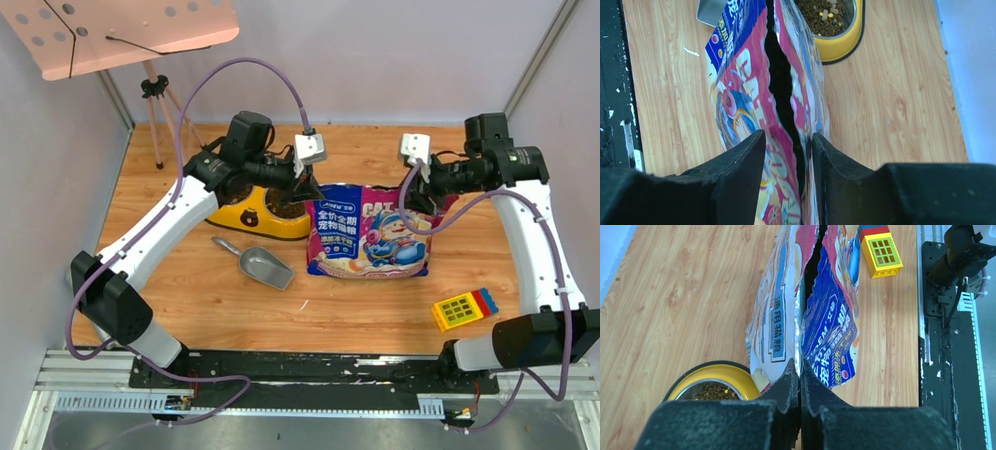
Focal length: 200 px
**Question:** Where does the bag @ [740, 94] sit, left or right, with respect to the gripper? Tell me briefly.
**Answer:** Looks like left.

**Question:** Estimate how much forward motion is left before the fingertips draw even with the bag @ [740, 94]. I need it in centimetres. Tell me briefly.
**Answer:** 5.1 centimeters ahead.

